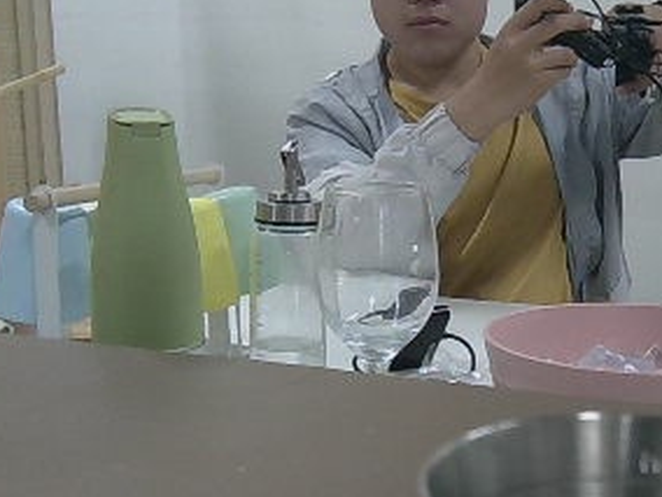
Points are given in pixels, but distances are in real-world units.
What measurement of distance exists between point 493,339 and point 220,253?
27.5 centimetres

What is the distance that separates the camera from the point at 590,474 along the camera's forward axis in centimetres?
13.4

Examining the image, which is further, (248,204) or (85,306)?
(248,204)

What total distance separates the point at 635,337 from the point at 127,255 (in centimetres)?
35.7

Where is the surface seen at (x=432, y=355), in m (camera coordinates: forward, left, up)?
(0.962, -0.090, -0.096)

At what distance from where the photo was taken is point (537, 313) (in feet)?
2.52

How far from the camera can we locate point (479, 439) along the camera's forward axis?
0.424 ft

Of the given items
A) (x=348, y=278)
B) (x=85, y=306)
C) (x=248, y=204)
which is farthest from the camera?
(x=248, y=204)

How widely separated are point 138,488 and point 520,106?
846mm

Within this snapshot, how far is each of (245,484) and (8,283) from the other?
47.4 centimetres

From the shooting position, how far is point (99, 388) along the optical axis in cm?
56.6

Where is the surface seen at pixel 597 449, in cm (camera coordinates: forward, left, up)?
(13.4, -3.4, -2.6)

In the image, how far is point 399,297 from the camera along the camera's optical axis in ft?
2.14

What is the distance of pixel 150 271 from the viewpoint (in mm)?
702

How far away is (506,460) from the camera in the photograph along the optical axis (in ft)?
0.43

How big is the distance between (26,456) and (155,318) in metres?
0.24

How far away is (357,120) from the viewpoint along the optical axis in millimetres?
1408

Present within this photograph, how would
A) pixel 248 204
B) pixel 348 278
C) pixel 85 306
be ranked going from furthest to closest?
1. pixel 248 204
2. pixel 85 306
3. pixel 348 278

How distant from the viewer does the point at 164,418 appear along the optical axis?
0.52m

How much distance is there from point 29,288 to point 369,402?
0.39m

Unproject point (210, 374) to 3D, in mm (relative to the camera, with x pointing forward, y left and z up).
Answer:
(591, 63, -67)
